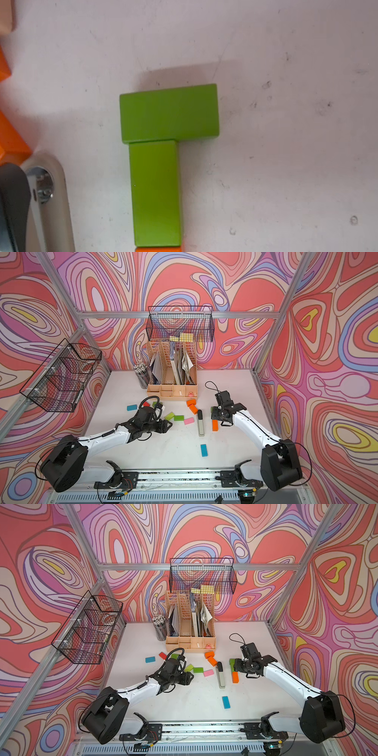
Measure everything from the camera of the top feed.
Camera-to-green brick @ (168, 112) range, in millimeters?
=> ~156 millimeters.
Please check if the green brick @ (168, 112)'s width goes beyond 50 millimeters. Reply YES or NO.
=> NO.
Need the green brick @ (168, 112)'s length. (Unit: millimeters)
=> ~61 millimeters.
